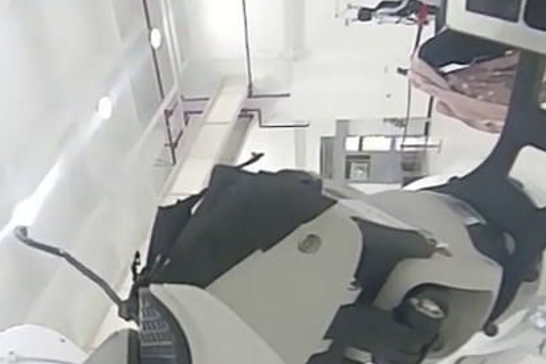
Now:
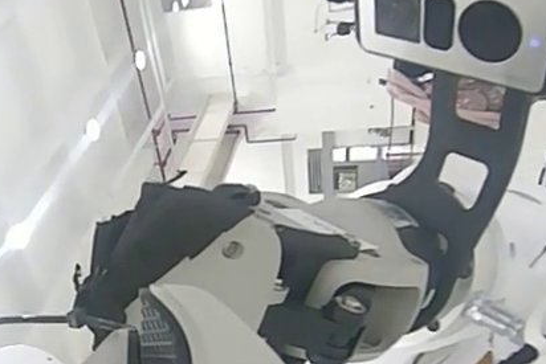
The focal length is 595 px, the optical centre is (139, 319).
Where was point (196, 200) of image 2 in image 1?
[272, 188]
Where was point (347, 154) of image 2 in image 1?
[361, 143]
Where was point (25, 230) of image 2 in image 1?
[32, 207]
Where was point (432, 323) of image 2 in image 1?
[490, 327]
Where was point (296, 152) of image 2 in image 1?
[309, 140]
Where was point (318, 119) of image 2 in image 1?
[333, 107]
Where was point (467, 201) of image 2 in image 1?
[540, 200]
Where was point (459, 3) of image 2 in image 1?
out of view
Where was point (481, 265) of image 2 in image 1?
out of view
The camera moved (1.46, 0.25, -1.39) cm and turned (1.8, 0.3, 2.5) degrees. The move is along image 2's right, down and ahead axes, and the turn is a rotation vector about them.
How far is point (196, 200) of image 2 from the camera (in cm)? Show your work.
In image 1: (272, 188)
Lens distortion: small
Corrected for the turn = (272, 188) rotated by (-1.8, -0.3, -2.5) degrees = (262, 202)
Shift in x = 262 - 196 = 66 px
Pixels from centre = 262 - 139 = 123 px
Depth = (focal length * move right - pixels from centre * move ahead) / shift = (595 * 1.46 - 123 * (-1.39)) / 66 = (868.7 - (-170.97)) / 66 = 1039.67 / 66 = 15.8 cm
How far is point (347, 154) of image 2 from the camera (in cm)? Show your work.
In image 1: (361, 143)
Lens distortion: small
Corrected for the turn = (361, 143) rotated by (-1.8, -0.3, -2.5) degrees = (348, 154)
Shift in x = 348 - 347 = 1 px, too small to triangulate
Depth ~ 635.9 cm
